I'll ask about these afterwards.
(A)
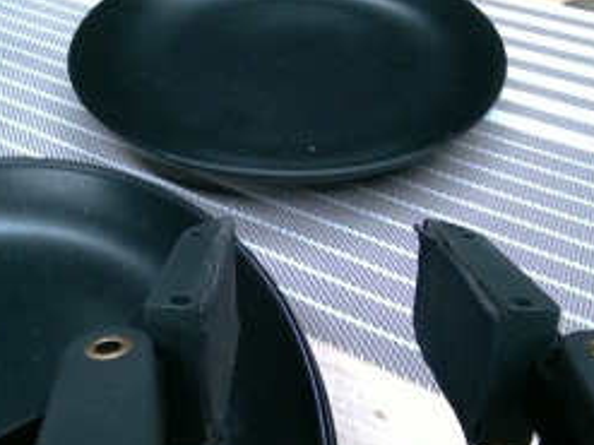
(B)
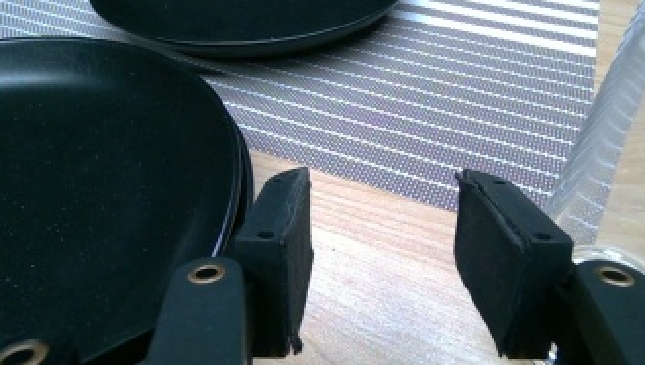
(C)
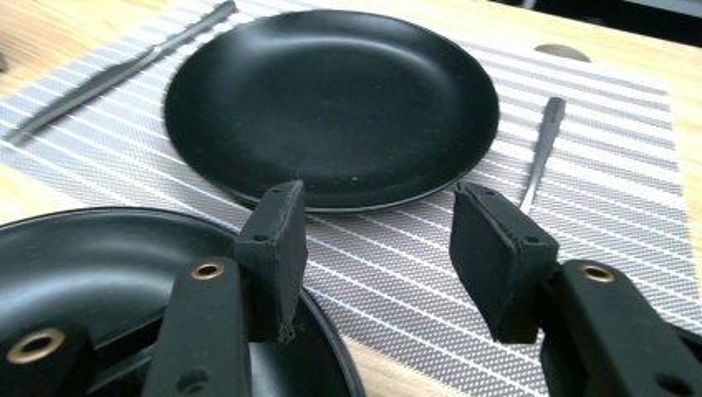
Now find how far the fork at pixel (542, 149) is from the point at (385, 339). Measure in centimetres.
16.1
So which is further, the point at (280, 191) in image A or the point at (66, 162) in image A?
point at (280, 191) in image A
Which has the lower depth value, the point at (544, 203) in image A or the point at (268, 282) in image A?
point at (268, 282) in image A
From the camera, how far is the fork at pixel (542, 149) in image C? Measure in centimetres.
23.2
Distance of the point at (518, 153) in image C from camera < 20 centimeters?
no
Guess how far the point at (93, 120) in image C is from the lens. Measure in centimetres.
24.6
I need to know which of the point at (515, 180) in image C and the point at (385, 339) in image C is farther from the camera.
point at (515, 180) in image C
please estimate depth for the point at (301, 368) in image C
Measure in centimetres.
12.6
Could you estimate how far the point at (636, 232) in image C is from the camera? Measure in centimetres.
20.0
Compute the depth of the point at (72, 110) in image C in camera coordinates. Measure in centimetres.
25.2
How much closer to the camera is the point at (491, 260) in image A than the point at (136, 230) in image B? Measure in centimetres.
6.9
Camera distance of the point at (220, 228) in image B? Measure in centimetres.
13.0
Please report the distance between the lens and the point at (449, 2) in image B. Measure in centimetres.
30.1
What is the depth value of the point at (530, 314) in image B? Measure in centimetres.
7.3
